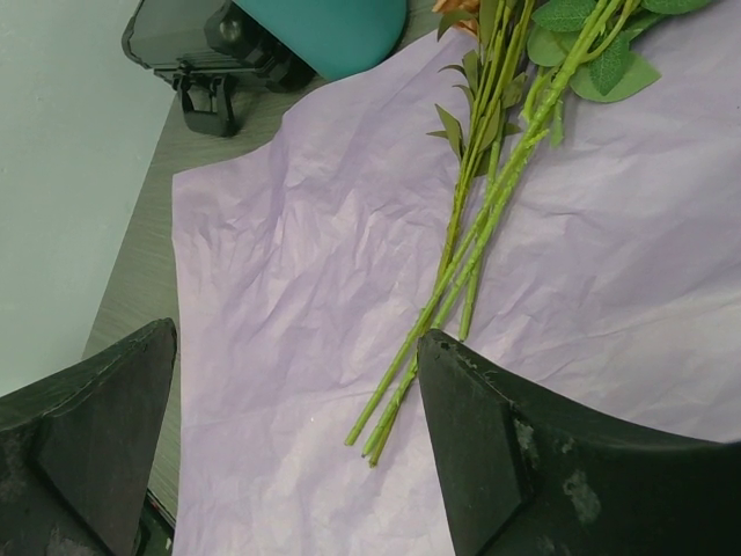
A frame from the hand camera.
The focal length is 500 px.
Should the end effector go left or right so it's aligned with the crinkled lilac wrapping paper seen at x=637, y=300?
right

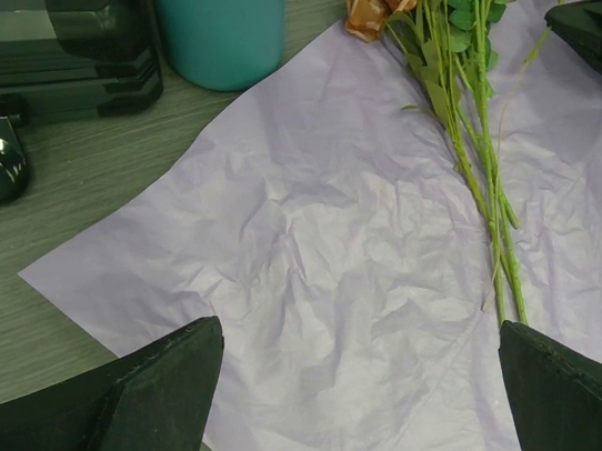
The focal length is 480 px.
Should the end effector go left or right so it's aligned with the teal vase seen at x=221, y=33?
left

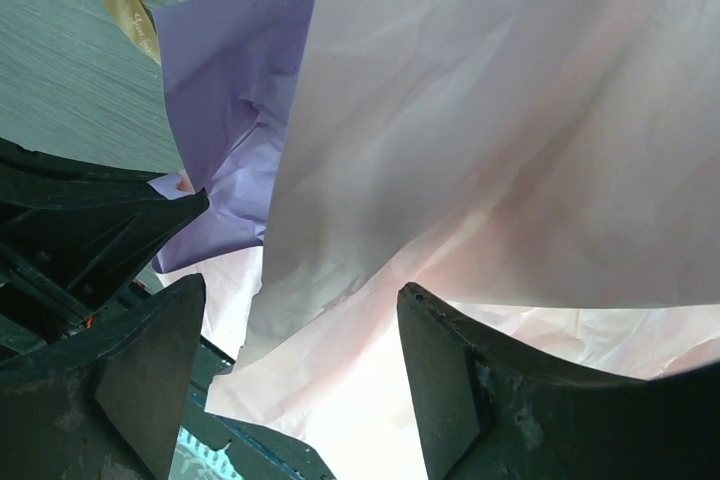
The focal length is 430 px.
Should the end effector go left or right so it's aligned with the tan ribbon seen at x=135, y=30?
left

